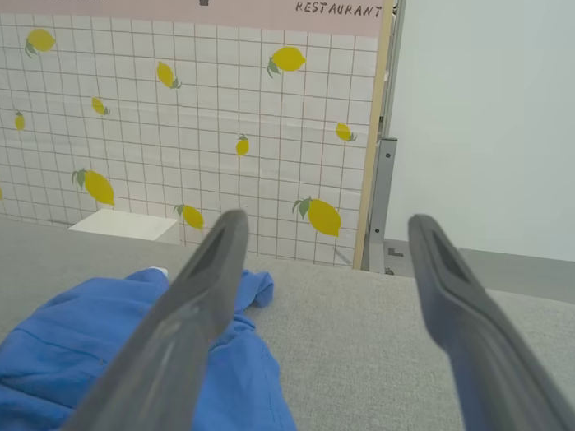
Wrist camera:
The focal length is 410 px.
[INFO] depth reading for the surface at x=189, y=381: 3.0 inches
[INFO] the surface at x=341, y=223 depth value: 38.2 inches
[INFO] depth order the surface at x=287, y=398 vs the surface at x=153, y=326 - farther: the surface at x=287, y=398
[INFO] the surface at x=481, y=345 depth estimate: 2.8 inches
